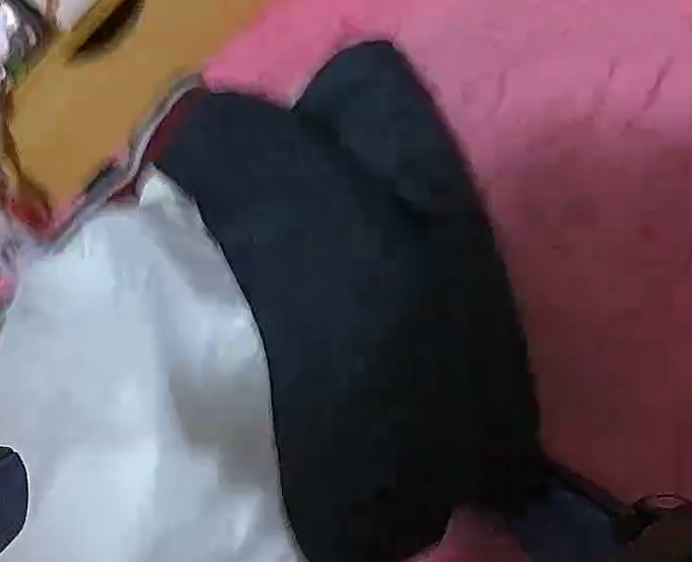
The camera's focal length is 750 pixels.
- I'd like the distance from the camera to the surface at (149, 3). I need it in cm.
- 42.7 cm
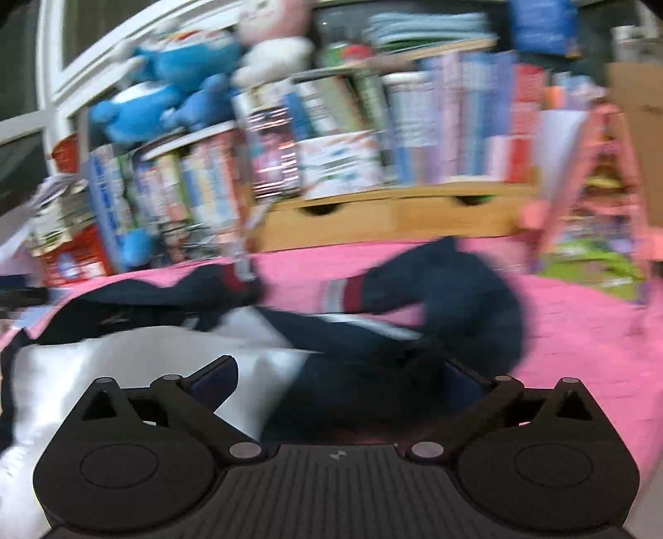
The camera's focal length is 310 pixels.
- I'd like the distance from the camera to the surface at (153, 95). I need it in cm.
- 42.8 cm
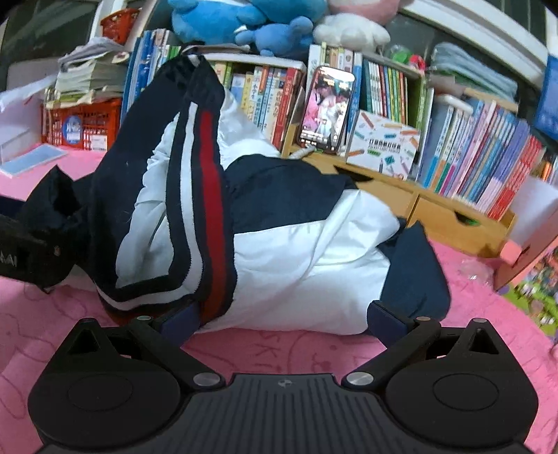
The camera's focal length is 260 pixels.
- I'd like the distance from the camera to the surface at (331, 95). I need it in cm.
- 41.5 cm
